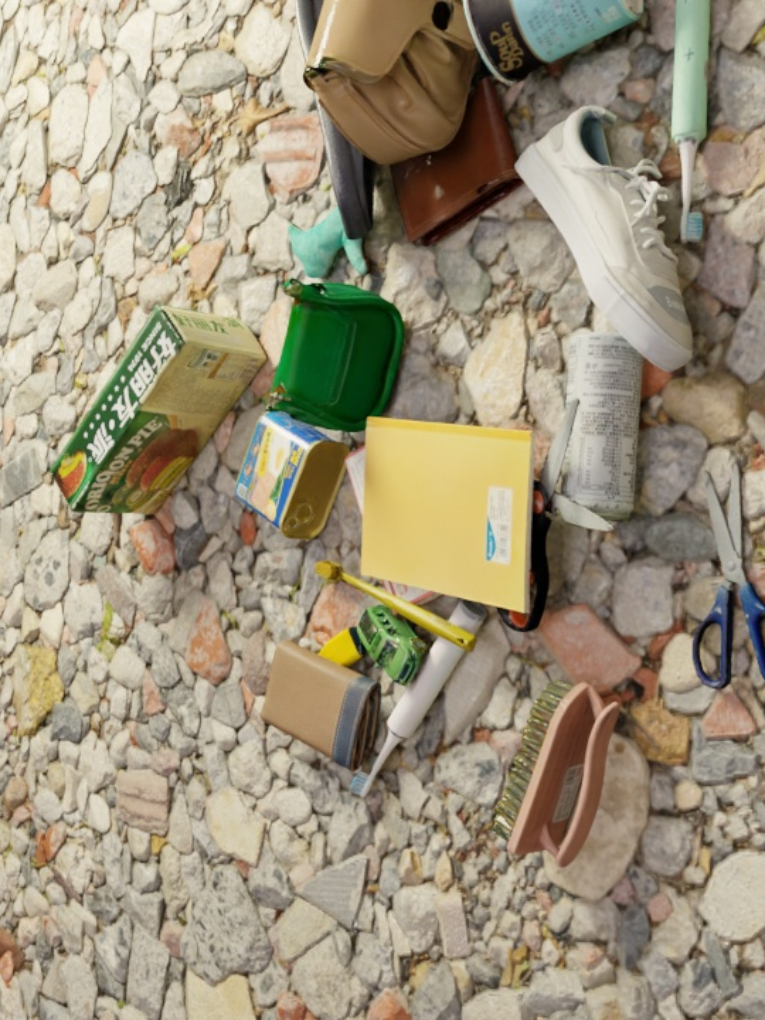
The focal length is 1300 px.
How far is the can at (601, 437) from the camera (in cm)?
102.3
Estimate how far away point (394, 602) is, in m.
1.139
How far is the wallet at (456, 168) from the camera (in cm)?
114.5
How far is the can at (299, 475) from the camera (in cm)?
124.4
